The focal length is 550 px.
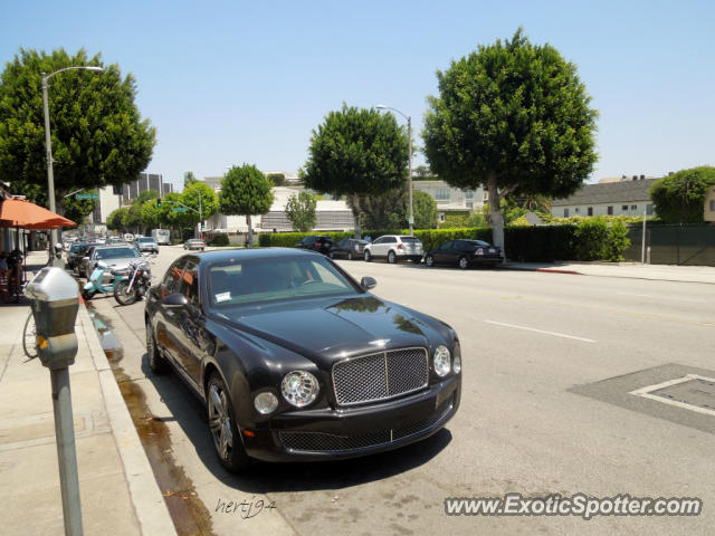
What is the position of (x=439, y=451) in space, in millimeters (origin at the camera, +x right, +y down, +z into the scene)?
(644, 1441, 4320)

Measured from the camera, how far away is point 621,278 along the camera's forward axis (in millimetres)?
19875

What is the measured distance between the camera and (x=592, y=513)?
3395mm

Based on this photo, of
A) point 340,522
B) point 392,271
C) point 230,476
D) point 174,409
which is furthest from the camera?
point 392,271

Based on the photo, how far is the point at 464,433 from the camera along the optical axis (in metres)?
4.66

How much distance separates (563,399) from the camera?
5.50 meters

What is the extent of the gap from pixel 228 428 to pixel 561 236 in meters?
25.9

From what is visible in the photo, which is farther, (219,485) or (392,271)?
(392,271)

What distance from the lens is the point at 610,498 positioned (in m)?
3.54

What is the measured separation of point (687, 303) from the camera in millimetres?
12422

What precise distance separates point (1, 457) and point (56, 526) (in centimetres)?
143

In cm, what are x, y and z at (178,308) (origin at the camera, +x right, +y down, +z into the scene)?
(-183, 42, 564)

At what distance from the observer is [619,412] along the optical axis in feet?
16.6

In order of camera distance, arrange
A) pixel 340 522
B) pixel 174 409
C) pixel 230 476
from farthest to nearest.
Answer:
pixel 174 409 → pixel 230 476 → pixel 340 522

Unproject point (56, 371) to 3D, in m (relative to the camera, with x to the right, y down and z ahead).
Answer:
(-1.39, 0.48, 2.54)

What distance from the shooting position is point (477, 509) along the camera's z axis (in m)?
3.47

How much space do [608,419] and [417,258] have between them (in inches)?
1046

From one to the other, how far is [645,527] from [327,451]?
6.39ft

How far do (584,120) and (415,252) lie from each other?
35.9ft

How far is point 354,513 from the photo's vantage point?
3.46 metres

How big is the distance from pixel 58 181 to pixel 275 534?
28.4 m

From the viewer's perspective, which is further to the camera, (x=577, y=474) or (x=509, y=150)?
(x=509, y=150)

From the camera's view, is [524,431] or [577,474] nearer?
[577,474]
